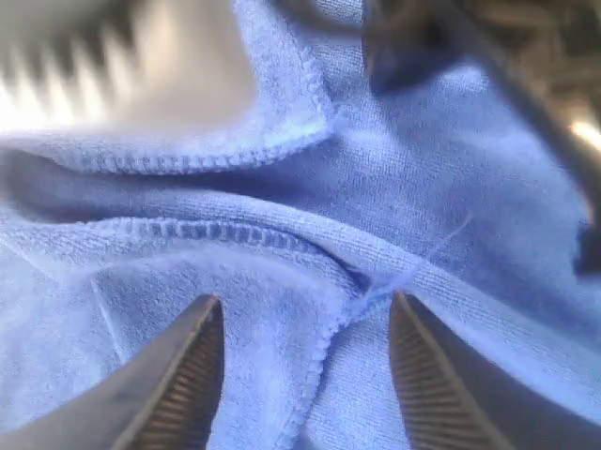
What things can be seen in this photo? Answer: Blue cloth with stitched edges, two ridged dark gripper fingers, a blurry pale toothed object and some blurry dark parts.
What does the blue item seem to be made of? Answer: It seems to be made of soft, fuzzy woven or knitted fabric.
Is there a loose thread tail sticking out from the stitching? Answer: Yes, a loose thread tail sticks out from a corner of the stitching.
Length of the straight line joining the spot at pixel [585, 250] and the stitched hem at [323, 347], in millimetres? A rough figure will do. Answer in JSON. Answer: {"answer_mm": 99}
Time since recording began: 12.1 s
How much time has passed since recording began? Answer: 12.1 seconds
